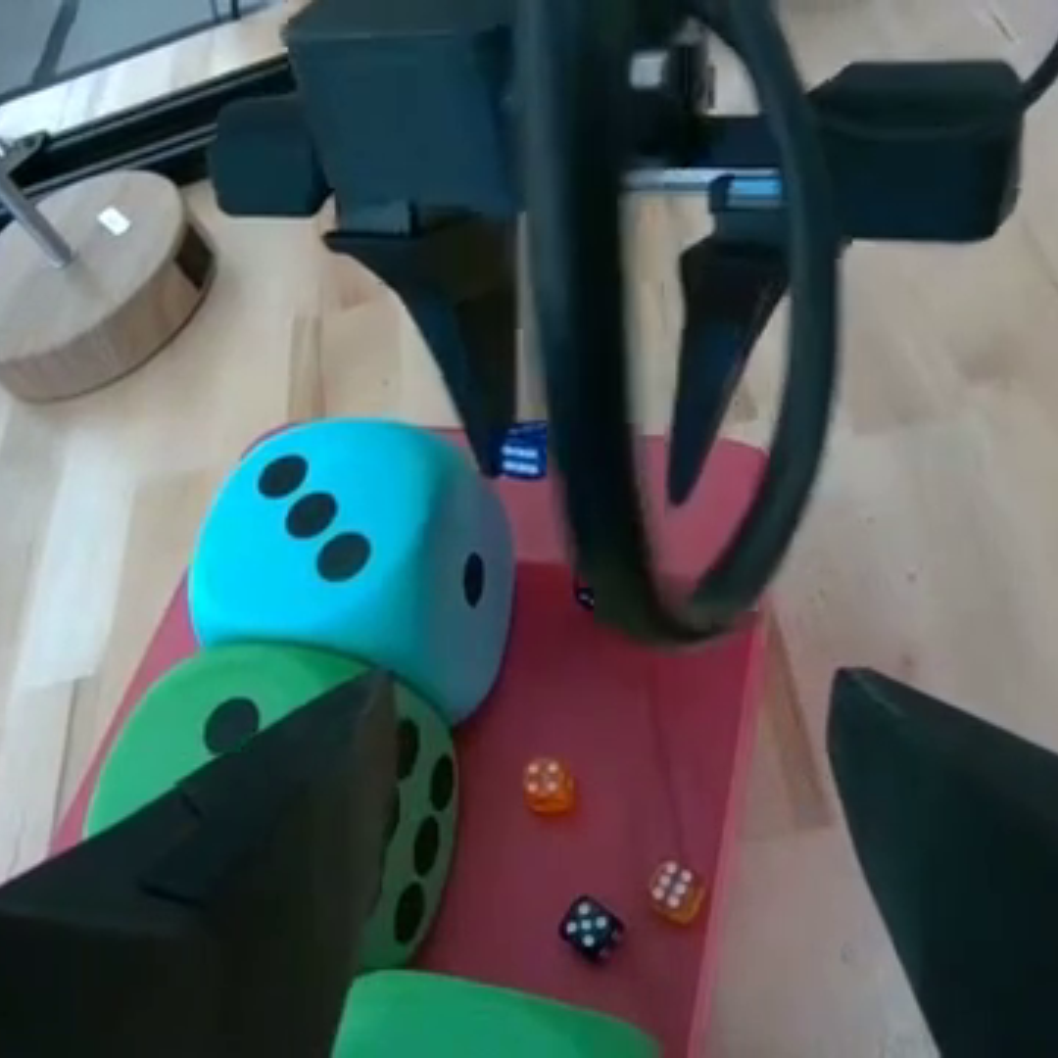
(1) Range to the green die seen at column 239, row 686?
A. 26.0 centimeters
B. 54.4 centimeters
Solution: A.
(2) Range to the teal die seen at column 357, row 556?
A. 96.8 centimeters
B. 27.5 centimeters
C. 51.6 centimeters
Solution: B.
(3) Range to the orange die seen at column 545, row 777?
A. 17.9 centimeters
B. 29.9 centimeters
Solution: B.
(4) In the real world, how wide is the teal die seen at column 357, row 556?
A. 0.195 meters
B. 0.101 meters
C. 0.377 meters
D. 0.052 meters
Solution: B.
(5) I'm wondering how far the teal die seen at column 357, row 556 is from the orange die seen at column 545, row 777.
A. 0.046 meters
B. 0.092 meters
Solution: B.
